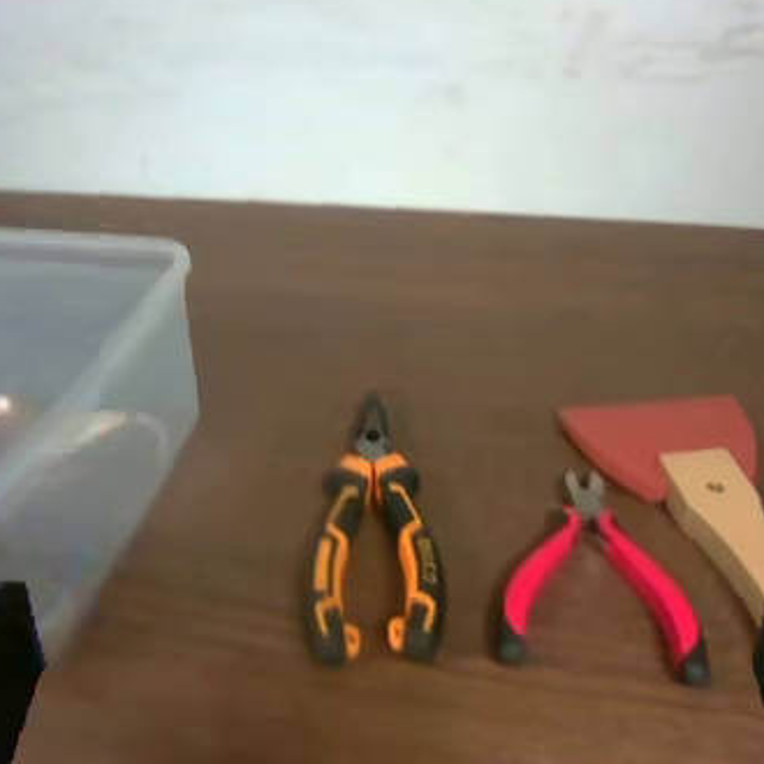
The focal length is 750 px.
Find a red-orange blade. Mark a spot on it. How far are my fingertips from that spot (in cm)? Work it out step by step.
Where the fingertips would meet: pixel (387, 620), depth ≈ 9.5 cm
Red-orange blade: pixel (630, 431), depth ≈ 37.9 cm
Forward = object depth - fingertip depth = 37.9 - 9.5 = 28.4 cm
Right of the fingertips ≈ 12.2 cm
Down from the fingertips ≈ 0.9 cm
Distance = sqrt(forward^2 + right^2 + down^2) = sqrt(28.4^2 + 12.2^2 + 0.9^2) = 30.9 cm
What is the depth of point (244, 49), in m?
0.601
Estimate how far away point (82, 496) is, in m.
0.286
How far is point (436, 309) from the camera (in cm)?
50.5
